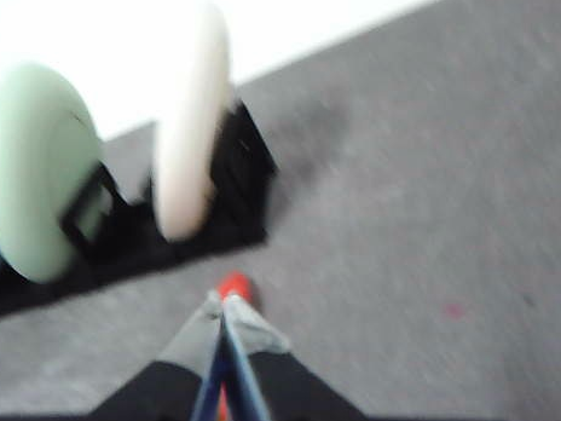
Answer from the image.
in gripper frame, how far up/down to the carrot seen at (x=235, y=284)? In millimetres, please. Down: 128 millimetres.
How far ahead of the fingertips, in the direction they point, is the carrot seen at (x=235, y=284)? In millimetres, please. Approx. 238 millimetres.
